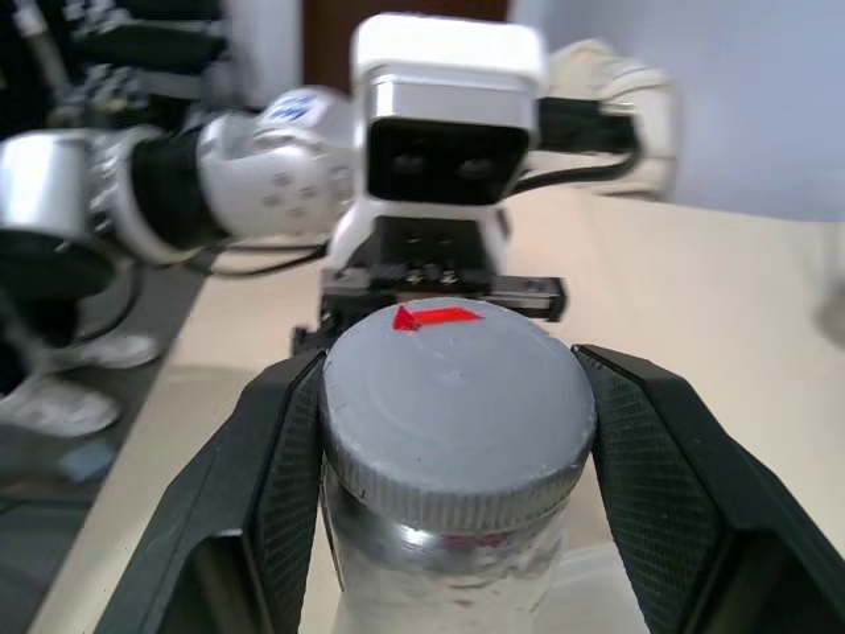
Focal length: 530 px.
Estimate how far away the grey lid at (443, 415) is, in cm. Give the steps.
Physical size ≈ 4.4 cm
Endpoints: (325, 415), (593, 415)
Apparent size = 593 − 325 = 268 px
Distance = focal length × physical size ÷ apparent size = 530 × 4.4 ÷ 268 = 8.7 cm
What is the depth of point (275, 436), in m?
0.07
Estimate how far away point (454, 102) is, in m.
0.13
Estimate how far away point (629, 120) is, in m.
0.16
